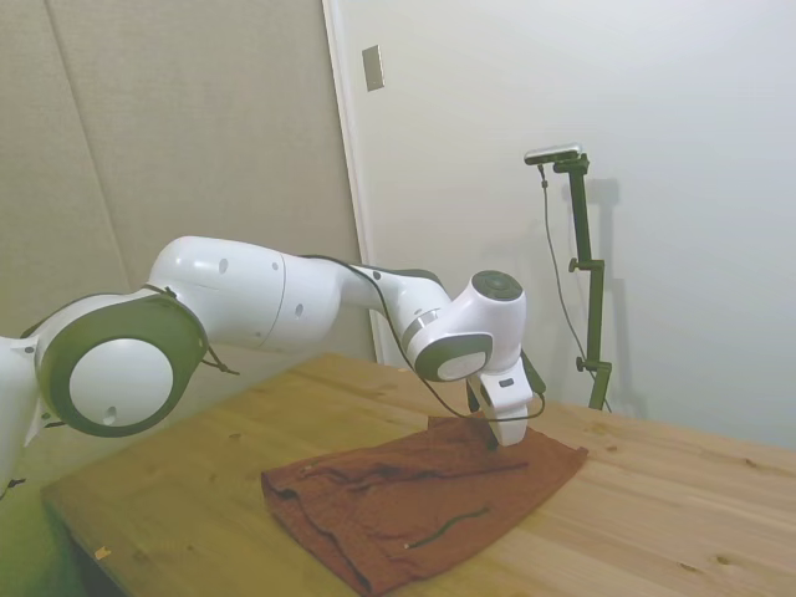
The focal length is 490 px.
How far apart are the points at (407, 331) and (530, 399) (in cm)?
20.7
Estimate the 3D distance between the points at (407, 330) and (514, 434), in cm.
23.3
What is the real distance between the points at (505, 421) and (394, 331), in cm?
20.6
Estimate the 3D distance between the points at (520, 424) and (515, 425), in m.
0.008
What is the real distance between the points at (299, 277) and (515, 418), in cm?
39.8
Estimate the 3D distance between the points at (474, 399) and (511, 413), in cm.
18.2
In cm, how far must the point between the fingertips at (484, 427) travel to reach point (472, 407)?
4.2
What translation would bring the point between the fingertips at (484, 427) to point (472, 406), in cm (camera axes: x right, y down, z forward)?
-2.0, -3.4, 1.7
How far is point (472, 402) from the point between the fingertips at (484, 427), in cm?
4.9
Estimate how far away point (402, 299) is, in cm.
69.3
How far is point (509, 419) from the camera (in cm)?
70.7
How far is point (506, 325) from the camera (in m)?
0.65
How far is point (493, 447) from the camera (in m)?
0.83
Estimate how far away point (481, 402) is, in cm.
79.1
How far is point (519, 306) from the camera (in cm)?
64.1
